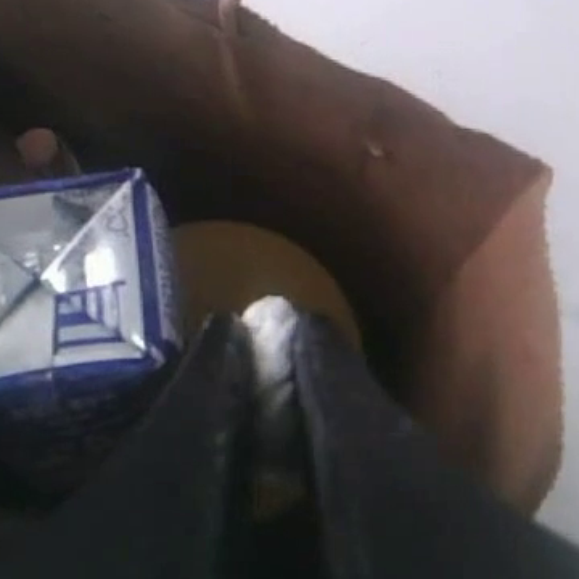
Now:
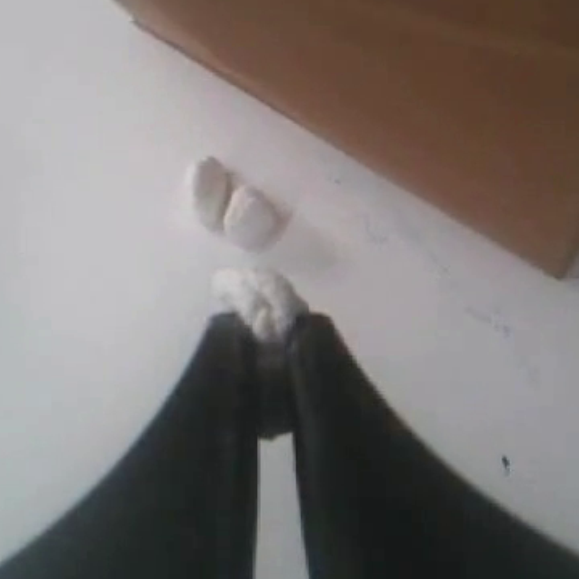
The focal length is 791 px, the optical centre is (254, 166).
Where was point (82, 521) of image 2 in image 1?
on the gripper
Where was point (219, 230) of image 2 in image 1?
out of view
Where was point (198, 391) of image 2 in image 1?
on the gripper
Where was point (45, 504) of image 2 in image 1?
out of view
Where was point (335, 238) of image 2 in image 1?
out of view
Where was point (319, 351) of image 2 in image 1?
on the gripper
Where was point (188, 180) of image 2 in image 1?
out of view
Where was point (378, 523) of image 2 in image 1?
on the gripper
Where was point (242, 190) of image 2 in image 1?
out of view
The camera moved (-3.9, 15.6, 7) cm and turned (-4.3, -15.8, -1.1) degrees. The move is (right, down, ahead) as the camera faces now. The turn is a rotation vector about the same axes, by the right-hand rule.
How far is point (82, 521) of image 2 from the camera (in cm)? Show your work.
In image 1: it moves with the camera, so can't triangulate
Depth by eye ≈ 6.9 cm
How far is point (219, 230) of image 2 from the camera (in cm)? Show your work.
In image 1: out of view, so can't triangulate
Depth by eye ≈ 31.5 cm
